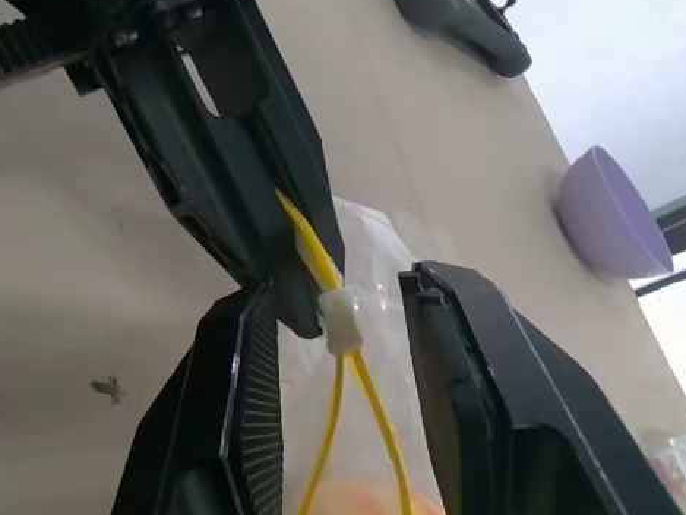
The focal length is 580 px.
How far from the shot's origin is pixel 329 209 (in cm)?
13.3

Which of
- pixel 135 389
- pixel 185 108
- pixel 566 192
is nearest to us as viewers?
pixel 185 108

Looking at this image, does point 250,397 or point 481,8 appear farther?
point 481,8

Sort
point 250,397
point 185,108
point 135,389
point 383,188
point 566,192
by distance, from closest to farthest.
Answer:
point 250,397 → point 185,108 → point 135,389 → point 383,188 → point 566,192

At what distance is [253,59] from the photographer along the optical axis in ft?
0.386

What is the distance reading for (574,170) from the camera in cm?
52.7

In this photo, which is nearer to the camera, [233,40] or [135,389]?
[233,40]

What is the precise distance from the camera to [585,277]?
0.521m

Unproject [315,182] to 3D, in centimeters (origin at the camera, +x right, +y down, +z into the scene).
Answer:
(-0.6, -1.7, 12.9)

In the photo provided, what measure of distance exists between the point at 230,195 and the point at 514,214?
0.371 meters

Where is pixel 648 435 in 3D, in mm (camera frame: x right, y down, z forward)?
(232, 135, 463)

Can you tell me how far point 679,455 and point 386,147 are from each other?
311 mm

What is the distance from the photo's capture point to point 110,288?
15.5cm

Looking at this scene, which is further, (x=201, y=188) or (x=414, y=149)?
(x=414, y=149)

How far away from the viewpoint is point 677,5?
843mm

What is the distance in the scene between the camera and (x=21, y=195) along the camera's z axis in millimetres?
145

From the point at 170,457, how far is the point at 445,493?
0.034 metres

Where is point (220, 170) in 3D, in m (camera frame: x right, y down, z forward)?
(-0.024, -0.017, 0.113)

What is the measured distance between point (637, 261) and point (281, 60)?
43.6 cm

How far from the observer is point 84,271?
151 millimetres

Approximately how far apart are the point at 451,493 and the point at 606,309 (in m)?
0.505

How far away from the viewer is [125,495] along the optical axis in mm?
61
